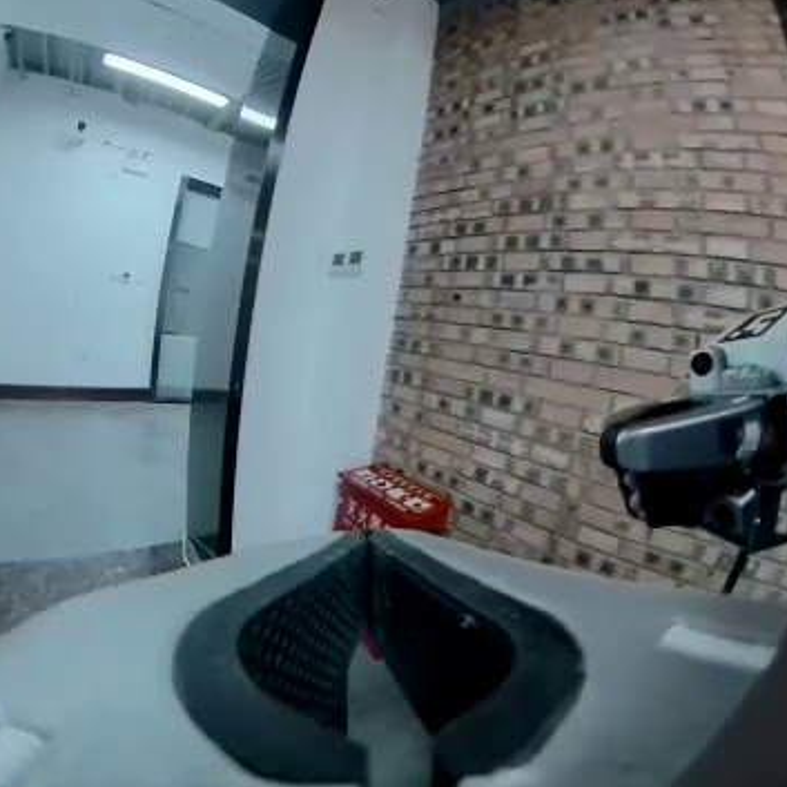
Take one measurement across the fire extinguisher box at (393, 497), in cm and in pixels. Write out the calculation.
Real size ≈ 35.1 cm
Edges: (340, 496), (445, 499)
Apparent size = sqrt((445 - 340)^2 + (499 - 496)^2) = 105 px
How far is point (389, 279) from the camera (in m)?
1.25
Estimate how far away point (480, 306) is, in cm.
104.0
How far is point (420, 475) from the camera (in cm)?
116.1
